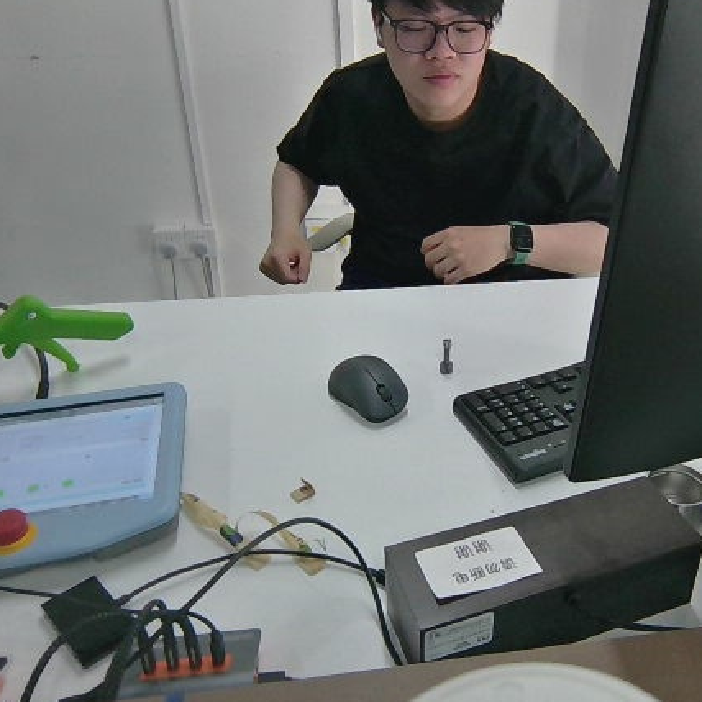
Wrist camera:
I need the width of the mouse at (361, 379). roughly 6.2 cm
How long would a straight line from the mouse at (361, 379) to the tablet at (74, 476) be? Around 28.5 cm, point to point.
